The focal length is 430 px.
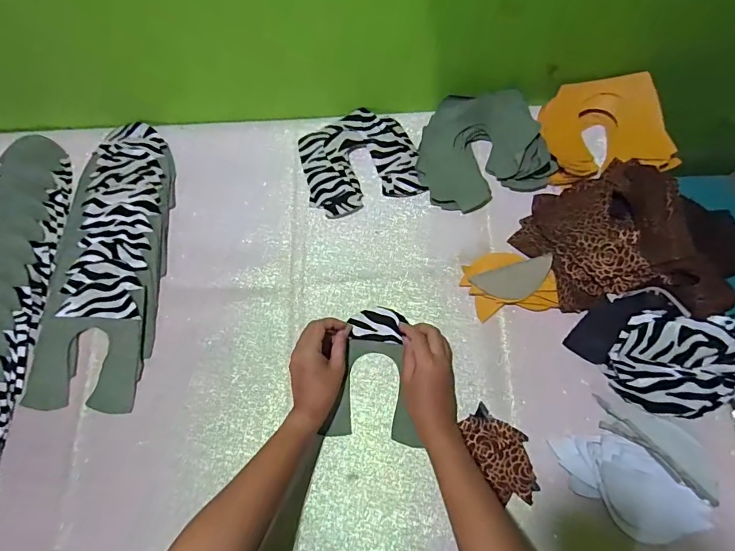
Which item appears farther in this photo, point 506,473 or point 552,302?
point 552,302

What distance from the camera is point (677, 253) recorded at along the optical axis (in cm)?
51.2

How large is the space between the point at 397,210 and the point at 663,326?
345mm

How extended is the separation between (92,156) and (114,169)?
2.30 inches

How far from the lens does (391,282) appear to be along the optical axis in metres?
0.57

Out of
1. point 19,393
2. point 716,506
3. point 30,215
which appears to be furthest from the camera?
point 30,215

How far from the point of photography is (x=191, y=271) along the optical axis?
59.1 centimetres

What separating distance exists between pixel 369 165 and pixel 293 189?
0.381ft

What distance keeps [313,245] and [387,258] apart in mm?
104

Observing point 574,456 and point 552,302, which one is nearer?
point 574,456

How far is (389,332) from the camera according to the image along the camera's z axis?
54.2 centimetres

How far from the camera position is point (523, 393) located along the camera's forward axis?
51.9 centimetres

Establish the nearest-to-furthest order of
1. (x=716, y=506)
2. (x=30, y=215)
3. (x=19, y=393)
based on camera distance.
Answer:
(x=716, y=506) → (x=19, y=393) → (x=30, y=215)

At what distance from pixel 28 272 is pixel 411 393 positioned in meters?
0.54

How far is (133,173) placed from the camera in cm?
64.6

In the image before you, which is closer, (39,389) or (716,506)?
(716,506)

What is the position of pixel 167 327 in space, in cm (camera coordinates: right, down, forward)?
(-26.1, 6.8, 56.5)

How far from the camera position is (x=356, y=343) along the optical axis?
545 mm

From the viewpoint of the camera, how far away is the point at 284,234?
605 millimetres

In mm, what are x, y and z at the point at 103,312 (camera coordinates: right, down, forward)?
(-347, 48, 569)

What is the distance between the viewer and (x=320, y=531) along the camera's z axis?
471 millimetres

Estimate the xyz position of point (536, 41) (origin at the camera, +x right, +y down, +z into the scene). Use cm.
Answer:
(22.9, -31.7, 58.7)

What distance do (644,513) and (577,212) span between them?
0.34m
